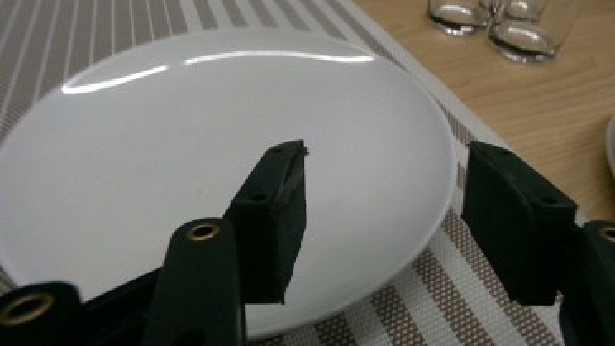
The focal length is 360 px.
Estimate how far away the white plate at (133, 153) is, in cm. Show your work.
Physical size ≈ 18.9 cm
Opposite edges: (16, 126), (440, 221)
Size in pixels = sqrt((440 - 16)^2 + (221 - 126)^2) = 435 px
Depth = focal length * physical size / size in pixels = 360 * 18.9 / 435 = 15.6 cm
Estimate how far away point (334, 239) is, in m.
0.147
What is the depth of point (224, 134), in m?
0.187
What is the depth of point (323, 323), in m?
0.128
